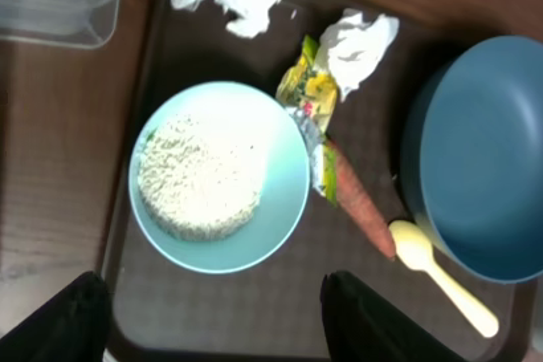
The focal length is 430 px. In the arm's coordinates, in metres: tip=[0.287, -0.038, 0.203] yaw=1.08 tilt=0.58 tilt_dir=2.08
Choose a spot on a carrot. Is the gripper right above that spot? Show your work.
Carrot: at (351, 195)
Spot straight below the gripper: (106, 197)
Gap right in the image ≈ 0.179 m
Gap up in the image ≈ 0.000 m
Image right, in the arm's axes = (cos(yaw), sin(yaw)) = (cos(1.08), sin(1.08)) = (0.471, 0.882)
Image up, in the arm's axes = (-sin(yaw), cos(yaw)) = (-0.882, 0.471)
Move = gap right * image right + gap up * image up = 0.179 * (0.471, 0.882) + 0.000 * (-0.882, 0.471) = (0.084, 0.158) m
New position = tip + move = (0.287, -0.038) + (0.084, 0.158) = (0.371, 0.120) m
Length of the move = sqrt(0.084^2 + 0.158^2) = 0.179 m
Lined up (within 0.02 m)? 0.179 >= 0.02, so no
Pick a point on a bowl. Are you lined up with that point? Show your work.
Bowl: at (228, 255)
Spot straight below the gripper: (106, 197)
Gap right in the image ≈ 0.076 m
Gap up in the image ≈ -0.036 m
Image right, in the arm's axes = (cos(yaw), sin(yaw)) = (cos(1.08), sin(1.08)) = (0.471, 0.882)
Image up, in the arm's axes = (-sin(yaw), cos(yaw)) = (-0.882, 0.471)
Move = gap right * image right + gap up * image up = 0.076 * (0.471, 0.882) + (-0.036) * (-0.882, 0.471) = (0.068, 0.050) m
New position = tip + move = (0.287, -0.038) + (0.068, 0.050) = (0.355, 0.012) m
Length of the move = sqrt(0.068^2 + 0.050^2) = 0.084 m
Lined up (within 0.02 m)? 0.084 >= 0.02, so no
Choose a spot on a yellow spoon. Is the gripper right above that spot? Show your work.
Yellow spoon: at (413, 244)
Spot straight below the gripper: (106, 197)
Gap right in the image ≈ 0.249 m
Gap up in the image ≈ -0.043 m
Image right, in the arm's axes = (cos(yaw), sin(yaw)) = (cos(1.08), sin(1.08)) = (0.471, 0.882)
Image up, in the arm's axes = (-sin(yaw), cos(yaw)) = (-0.882, 0.471)
Move = gap right * image right + gap up * image up = 0.249 * (0.471, 0.882) + (-0.043) * (-0.882, 0.471) = (0.155, 0.199) m
New position = tip + move = (0.287, -0.038) + (0.155, 0.199) = (0.442, 0.161) m
Length of the move = sqrt(0.155^2 + 0.199^2) = 0.252 m
Lined up (within 0.02 m)? 0.252 >= 0.02, so no
